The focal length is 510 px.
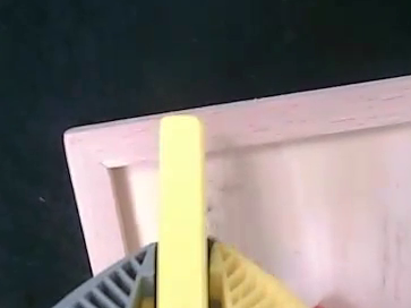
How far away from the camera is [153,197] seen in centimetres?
14.5

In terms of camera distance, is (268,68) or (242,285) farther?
(268,68)

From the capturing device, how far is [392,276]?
0.154 meters

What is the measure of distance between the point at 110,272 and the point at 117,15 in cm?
6.9

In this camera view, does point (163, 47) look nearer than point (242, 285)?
No

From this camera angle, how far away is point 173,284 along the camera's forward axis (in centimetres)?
10.4

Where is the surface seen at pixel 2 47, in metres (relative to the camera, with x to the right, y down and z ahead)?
(-0.054, -0.028, 0.139)

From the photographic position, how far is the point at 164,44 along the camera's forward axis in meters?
0.142

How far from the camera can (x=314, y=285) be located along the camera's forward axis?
153 mm

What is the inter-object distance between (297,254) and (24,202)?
0.081m

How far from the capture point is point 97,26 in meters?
0.140

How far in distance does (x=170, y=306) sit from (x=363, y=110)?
0.250 feet

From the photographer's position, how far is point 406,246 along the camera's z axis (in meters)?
0.152

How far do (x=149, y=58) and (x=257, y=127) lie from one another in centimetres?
3.5

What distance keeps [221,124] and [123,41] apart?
0.035m

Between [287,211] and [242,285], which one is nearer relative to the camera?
[242,285]

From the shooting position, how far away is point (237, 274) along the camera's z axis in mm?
113

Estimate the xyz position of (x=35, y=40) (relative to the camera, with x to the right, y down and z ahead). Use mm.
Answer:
(-45, -30, 139)

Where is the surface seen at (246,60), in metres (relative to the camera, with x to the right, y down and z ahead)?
(0.011, -0.026, 0.143)

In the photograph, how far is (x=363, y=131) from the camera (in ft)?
0.482

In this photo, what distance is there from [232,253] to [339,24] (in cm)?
7.1
